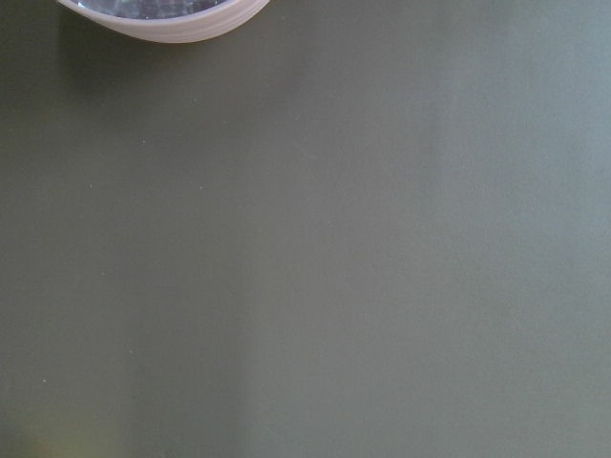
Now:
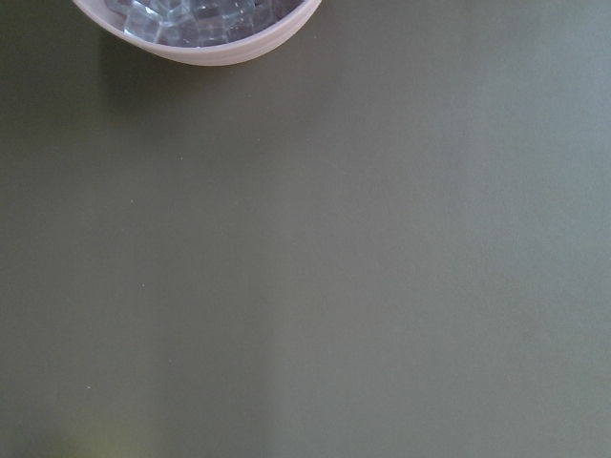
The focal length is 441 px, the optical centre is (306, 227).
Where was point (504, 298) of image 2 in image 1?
[475, 285]
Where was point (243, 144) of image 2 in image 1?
[209, 127]
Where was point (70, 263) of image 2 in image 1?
[26, 251]
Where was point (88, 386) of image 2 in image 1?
[46, 380]
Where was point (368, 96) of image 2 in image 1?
[338, 79]
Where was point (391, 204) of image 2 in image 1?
[362, 190]
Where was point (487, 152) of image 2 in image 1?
[458, 136]
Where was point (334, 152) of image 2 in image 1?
[303, 135]
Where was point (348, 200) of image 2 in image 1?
[318, 186]
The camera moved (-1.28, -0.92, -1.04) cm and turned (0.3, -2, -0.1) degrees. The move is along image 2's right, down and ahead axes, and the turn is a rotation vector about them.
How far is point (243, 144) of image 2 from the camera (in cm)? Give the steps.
Same point in image 1: (209, 127)
Lens distortion: small
Without the rotation = (209, 127) rotated by (-0.3, 2, 0.1) degrees = (225, 130)
Disparity in x = 225 − 243 = -18 px
Pixels from centre = 225 − 306 = -81 px
Depth = (focal length × move right − pixels from centre × move ahead) / disparity = (441 × (-1.28) − (-81) × (-1.04)) / (-18) = (-564.48 − 84.24) / (-18) = -648.72 / (-18) = 36.0 cm
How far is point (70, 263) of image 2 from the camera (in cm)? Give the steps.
Same point in image 1: (26, 251)
Lens distortion: small
Without the rotation = (26, 251) rotated by (-0.3, 2, 0.1) degrees = (47, 252)
Disparity in x = 47 − 70 = -23 px
Pixels from centre = 47 − 306 = -259 px
Depth = (focal length × move right − pixels from centre × move ahead) / disparity = (441 × (-1.28) − (-259) × (-1.04)) / (-23) = (-564.48 − 269.36) / (-23) = -833.84 / (-23) = 36.3 cm
